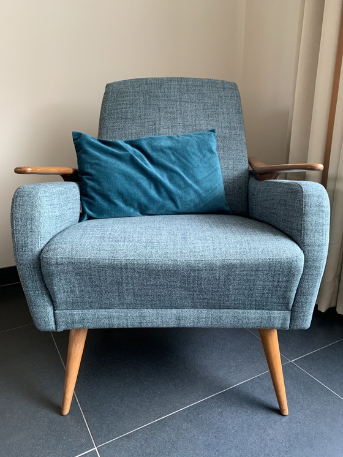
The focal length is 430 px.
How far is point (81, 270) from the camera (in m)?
0.92
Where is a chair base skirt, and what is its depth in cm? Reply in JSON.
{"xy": [171, 317], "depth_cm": 96.7}
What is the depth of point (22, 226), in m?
0.93
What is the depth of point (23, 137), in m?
1.58
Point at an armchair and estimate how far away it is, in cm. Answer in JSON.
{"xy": [176, 247], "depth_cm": 93.1}
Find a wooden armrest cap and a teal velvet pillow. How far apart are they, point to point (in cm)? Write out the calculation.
Wooden armrest cap: pixel (282, 167), depth: about 113.7 cm
Teal velvet pillow: pixel (150, 175), depth: about 122.1 cm
Gap across the image: about 35.6 cm
Depth gap = 122.1 - 113.7 = 8.4 cm
Distance = sqrt(gap across the image^2 + depth gap^2) = sqrt(35.6^2 + 8.4^2) = 36.6 cm
